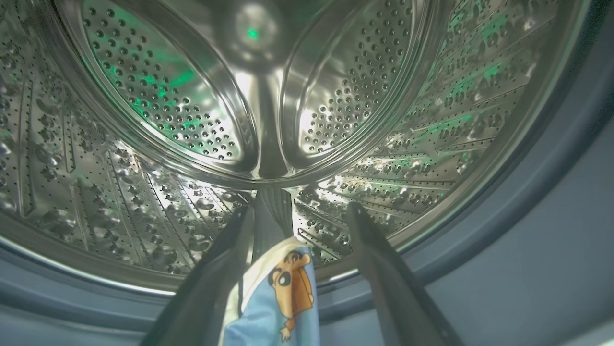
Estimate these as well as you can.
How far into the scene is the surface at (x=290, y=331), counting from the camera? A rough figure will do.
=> About 12 cm from the camera.
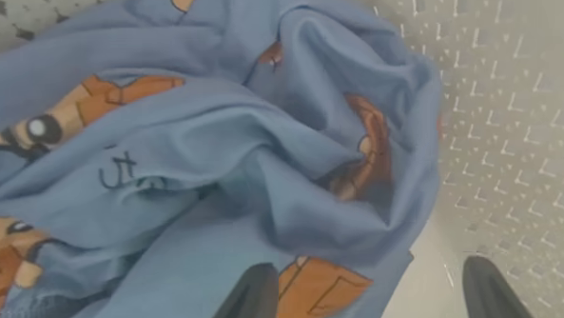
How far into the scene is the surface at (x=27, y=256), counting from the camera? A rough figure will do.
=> About 14 cm from the camera.
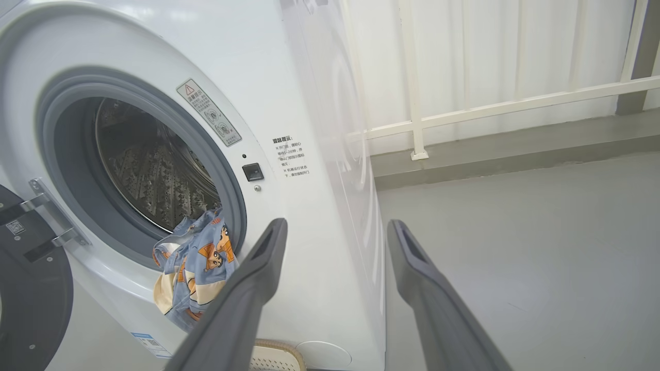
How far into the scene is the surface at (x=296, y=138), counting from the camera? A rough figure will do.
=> About 26 cm from the camera.
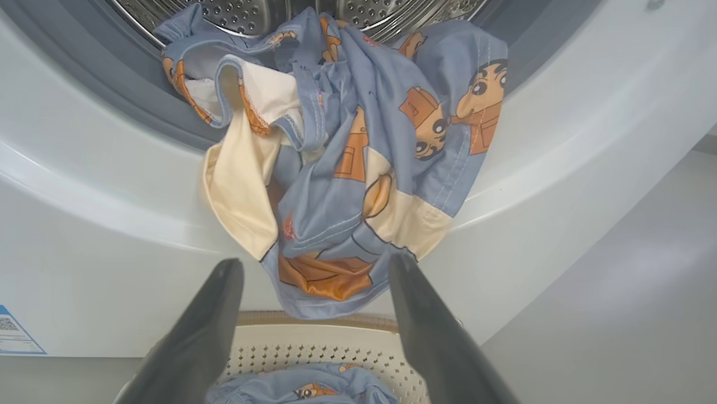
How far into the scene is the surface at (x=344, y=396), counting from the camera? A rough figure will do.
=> About 34 cm from the camera.
